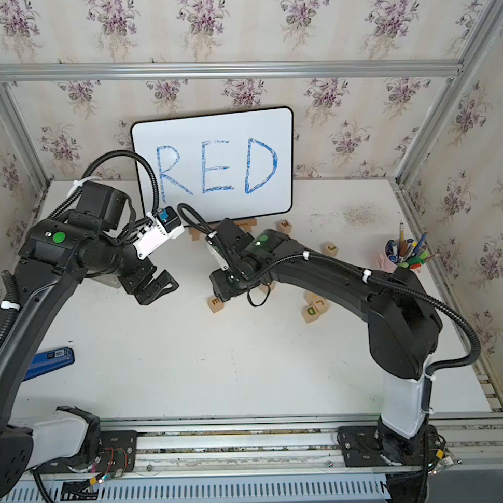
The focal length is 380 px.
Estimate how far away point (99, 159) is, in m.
0.564
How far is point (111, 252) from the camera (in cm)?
56.9
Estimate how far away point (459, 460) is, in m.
0.738
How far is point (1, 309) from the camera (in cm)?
42.6
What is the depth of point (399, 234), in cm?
94.0
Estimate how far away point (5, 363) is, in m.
0.404
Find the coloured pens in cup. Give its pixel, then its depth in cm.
(405, 253), 92.8 cm
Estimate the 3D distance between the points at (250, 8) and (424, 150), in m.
0.686
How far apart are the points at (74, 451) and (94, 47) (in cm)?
86.5
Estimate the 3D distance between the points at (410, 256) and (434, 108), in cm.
45.0
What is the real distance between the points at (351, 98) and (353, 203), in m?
0.319
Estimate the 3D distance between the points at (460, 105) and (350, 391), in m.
0.794
